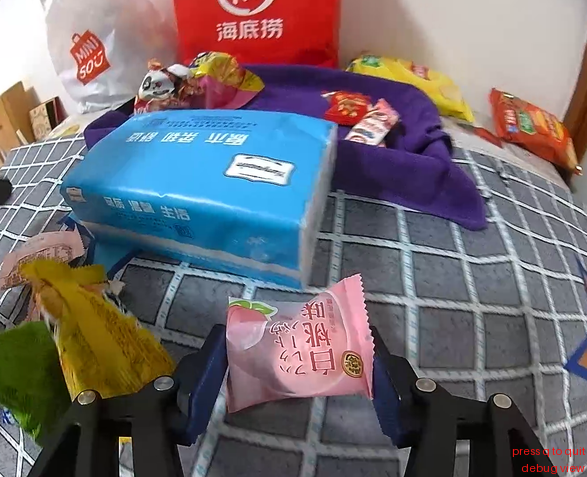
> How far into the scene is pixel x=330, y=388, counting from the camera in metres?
about 0.091 metres
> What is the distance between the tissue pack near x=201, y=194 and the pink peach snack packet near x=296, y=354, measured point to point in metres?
about 0.074 metres
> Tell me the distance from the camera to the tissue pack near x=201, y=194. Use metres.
about 0.106 metres
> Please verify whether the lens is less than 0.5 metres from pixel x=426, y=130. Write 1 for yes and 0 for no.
1
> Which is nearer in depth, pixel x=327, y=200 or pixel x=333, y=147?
pixel x=333, y=147
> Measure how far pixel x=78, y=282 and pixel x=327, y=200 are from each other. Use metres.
about 0.154 metres
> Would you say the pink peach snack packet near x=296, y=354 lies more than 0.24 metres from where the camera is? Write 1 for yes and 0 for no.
0
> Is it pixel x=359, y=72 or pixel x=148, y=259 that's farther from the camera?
pixel x=359, y=72
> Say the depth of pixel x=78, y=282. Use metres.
about 0.076 metres
